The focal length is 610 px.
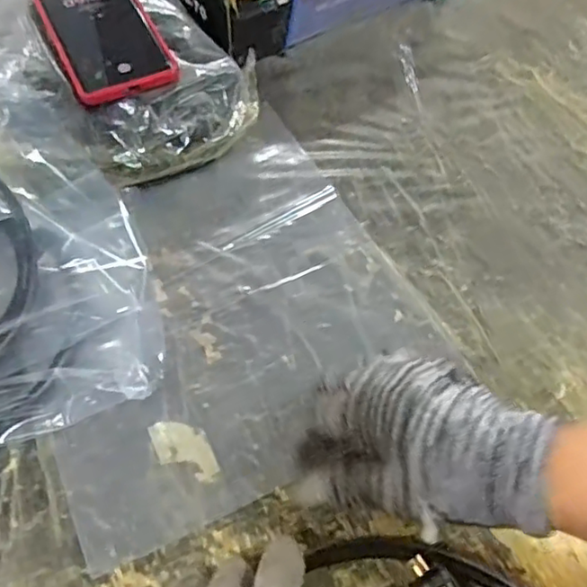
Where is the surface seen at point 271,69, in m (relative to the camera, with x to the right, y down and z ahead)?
(-0.020, -0.211, 0.566)

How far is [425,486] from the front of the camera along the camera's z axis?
0.927 feet

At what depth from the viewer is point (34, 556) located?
0.329m

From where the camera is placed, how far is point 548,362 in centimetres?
40.7

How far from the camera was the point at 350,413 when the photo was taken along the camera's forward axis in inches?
11.68

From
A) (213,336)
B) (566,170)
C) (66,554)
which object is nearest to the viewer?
(66,554)

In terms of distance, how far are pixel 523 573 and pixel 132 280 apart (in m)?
0.292

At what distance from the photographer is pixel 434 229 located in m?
0.468

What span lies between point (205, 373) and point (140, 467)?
6.9cm

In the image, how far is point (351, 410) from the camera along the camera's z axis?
0.971ft

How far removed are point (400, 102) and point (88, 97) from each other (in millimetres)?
268

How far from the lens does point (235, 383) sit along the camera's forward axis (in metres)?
0.390

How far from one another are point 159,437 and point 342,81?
1.189 ft

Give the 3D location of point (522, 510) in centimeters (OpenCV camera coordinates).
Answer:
(9.6, 9.0, 26.7)

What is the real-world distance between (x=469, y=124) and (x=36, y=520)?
445mm

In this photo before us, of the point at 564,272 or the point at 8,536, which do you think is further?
the point at 564,272

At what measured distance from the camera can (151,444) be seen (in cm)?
36.6

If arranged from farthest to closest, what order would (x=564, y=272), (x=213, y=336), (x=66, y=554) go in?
(x=564, y=272) → (x=213, y=336) → (x=66, y=554)

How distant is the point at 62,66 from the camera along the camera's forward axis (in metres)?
0.447

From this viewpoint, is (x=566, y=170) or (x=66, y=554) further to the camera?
(x=566, y=170)

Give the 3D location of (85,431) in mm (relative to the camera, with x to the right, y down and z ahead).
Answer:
(-124, 82, 367)

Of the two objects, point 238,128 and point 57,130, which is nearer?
point 57,130

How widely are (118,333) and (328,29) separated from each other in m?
0.371
